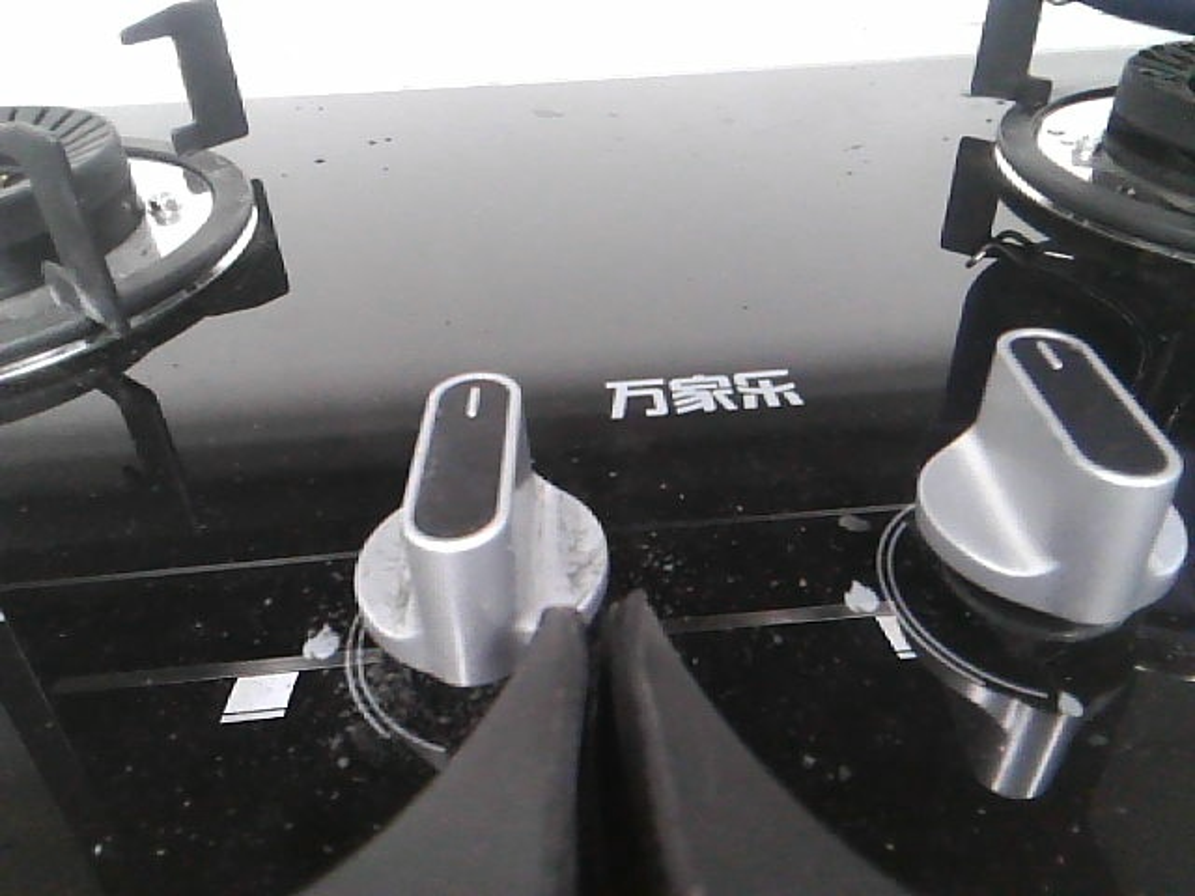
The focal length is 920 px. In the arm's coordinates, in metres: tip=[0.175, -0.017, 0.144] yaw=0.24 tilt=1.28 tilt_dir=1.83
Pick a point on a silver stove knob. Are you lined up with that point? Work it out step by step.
Silver stove knob: pixel (475, 534)
Spot straight below the gripper: (609, 842)
Error right in the picture ≈ -0.018 m
Error up in the picture ≈ 0.023 m
Picture right, in the arm's axes = (cos(yaw), sin(yaw)) = (cos(0.24), sin(0.24)) = (0.971, 0.238)
Picture up, in the arm's axes = (-sin(yaw), cos(yaw)) = (-0.238, 0.971)
Move = error right × picture right + error up × picture up = -0.018 × (0.971, 0.238) + 0.023 × (-0.238, 0.971) = (-0.023, 0.018) m
Goal = tip + move = (0.175, -0.017) + (-0.023, 0.018) = (0.152, 0.001) m
Distance to move = √((-0.023)² + 0.018²) = 0.029 m
Lined up (within 0.02 m)? 0.029 ≥ 0.02, so no
